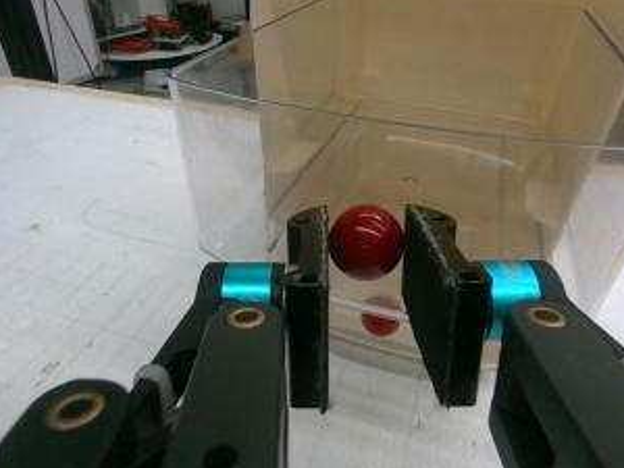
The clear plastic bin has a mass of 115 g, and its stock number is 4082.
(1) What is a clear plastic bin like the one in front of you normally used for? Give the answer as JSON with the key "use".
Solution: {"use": "storing things"}
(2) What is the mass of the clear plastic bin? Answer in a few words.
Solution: It is 115 g.
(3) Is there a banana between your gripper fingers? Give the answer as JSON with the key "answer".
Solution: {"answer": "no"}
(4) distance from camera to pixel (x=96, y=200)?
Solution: 36.9 cm.
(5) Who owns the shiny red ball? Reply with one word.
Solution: Unknown
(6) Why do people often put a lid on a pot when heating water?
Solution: A lid keeps the heat in so the water boils sooner.
